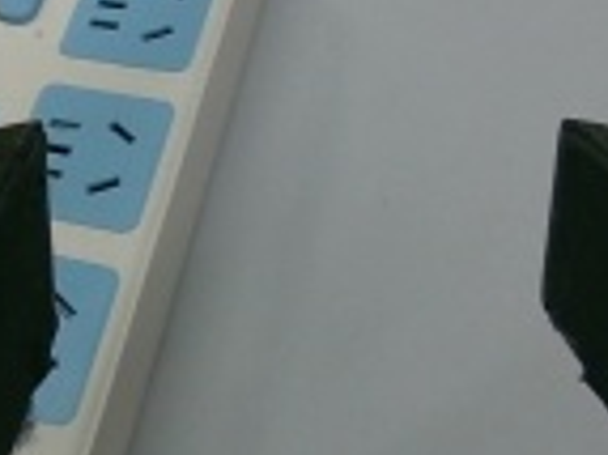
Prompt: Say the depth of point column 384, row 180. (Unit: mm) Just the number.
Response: 237

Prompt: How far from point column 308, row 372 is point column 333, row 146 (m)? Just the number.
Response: 0.060

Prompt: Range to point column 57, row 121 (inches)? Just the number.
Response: 8.4

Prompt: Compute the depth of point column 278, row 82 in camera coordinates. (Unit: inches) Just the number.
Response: 9.8

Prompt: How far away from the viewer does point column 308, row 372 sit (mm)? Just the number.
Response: 218

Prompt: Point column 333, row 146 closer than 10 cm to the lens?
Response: nope

